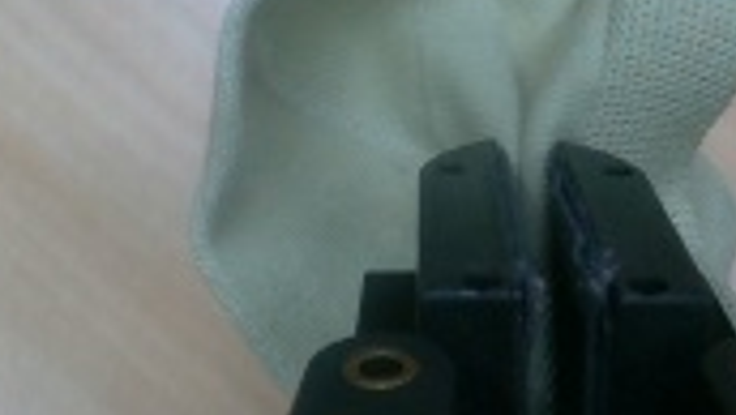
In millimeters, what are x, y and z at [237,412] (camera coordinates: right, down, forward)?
(-25, 41, 188)

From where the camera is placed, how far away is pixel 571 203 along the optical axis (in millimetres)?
94

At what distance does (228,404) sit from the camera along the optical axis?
0.619ft

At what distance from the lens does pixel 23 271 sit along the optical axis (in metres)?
0.193

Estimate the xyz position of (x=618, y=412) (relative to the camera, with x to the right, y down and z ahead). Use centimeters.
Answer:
(2.1, 1.7, 7.7)

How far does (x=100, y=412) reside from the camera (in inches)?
7.34

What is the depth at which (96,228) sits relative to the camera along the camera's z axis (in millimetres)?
197

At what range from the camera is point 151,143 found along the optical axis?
0.668ft

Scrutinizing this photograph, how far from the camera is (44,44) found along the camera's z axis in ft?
0.683

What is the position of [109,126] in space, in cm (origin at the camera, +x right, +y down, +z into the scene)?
(-5.5, -1.8, 20.4)

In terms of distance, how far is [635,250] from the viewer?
0.272 feet

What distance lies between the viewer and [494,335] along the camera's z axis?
0.079 m
